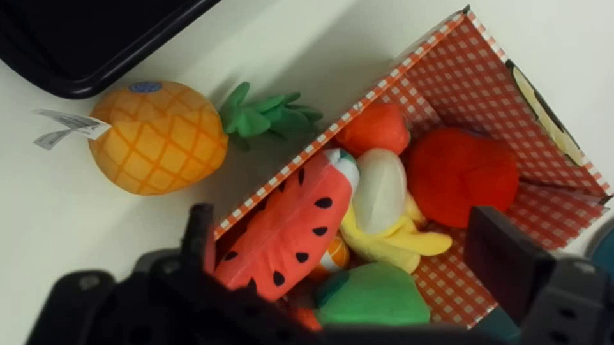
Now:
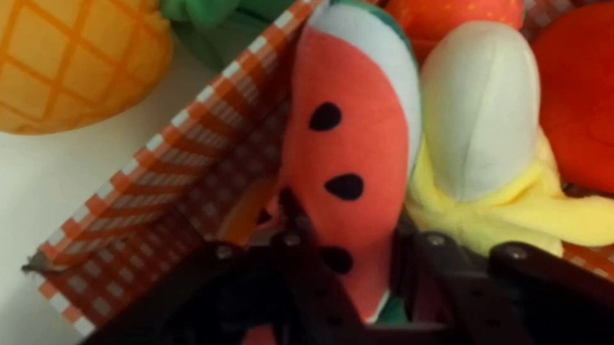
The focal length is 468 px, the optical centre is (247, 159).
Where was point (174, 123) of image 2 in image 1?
[246, 204]
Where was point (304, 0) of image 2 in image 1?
[307, 151]
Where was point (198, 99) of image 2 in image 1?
[257, 193]
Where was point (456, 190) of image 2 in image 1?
[366, 229]
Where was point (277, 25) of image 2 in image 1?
[294, 162]
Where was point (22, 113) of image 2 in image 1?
[155, 188]
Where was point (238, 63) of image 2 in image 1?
[275, 177]
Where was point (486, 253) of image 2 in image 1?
[383, 257]
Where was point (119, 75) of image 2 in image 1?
[204, 168]
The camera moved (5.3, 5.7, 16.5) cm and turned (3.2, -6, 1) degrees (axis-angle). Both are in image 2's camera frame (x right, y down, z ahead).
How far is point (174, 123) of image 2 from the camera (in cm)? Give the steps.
Match in image 1: (246, 204)
Lens distortion: small
With the camera's turn undone = (246, 204) rotated by (-3.2, 6, -1) degrees = (296, 230)
Disparity in x = 296 - 174 = 122 px
Pixels from centre = 296 - 247 = 49 px
Depth = (focal length * move right - pixels from centre * move ahead) / disparity = (468 * 5.3 - 49 * 16.5) / 122 = (2480.4 - 808.5) / 122 = 1671.9 / 122 = 13.7 cm
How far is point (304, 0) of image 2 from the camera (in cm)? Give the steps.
Match in image 1: (307, 151)
Lens distortion: small
With the camera's turn undone = (307, 151) rotated by (-3.2, 6, -1) degrees = (358, 176)
Disparity in y = 176 - 0 = 176 px
Pixels from centre = 176 - 159 = 17 px
Depth = (focal length * move down - pixels from centre * move ahead) / disparity = (468 * 5.7 - 17 * 16.5) / 176 = (2667.6 - 280.5) / 176 = 2387.1 / 176 = 13.6 cm
